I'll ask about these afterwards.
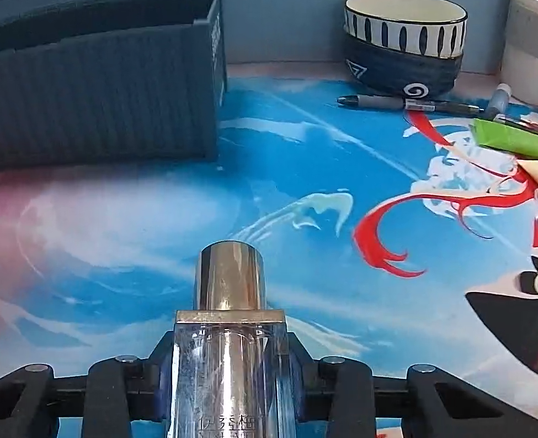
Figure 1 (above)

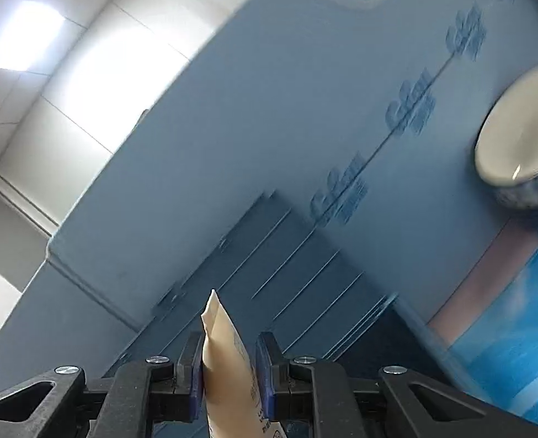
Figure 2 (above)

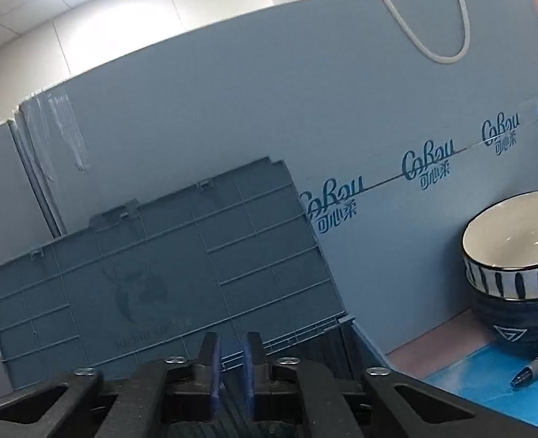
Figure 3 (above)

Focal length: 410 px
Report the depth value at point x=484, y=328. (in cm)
about 29.1 centimetres
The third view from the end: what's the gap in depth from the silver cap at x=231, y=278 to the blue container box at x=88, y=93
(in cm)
about 9.5 centimetres
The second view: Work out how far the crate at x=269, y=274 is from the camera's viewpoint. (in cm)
about 24.8 centimetres
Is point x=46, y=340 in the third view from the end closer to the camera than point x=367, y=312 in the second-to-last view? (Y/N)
Y
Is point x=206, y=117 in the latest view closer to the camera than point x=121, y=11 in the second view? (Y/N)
Y
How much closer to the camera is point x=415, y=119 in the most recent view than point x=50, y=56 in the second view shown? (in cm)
289.6 centimetres
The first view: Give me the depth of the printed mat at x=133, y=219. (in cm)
about 22.0 centimetres
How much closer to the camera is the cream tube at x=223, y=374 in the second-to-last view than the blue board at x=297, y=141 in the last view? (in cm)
15.7 centimetres
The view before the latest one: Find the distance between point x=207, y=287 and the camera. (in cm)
about 25.7 centimetres
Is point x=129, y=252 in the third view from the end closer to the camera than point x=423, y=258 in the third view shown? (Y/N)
Y
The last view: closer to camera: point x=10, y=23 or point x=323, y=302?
point x=323, y=302
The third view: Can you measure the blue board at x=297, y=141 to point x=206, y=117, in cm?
about 6.0 centimetres
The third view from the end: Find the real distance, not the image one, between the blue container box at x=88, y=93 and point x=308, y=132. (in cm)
about 15.3 centimetres
